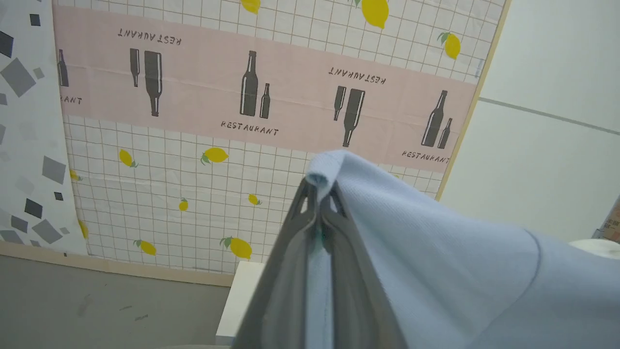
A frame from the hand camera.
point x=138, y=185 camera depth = 29.1 in.
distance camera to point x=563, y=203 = 41.4 in.
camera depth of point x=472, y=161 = 37.6 in.
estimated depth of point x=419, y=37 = 25.1 in.
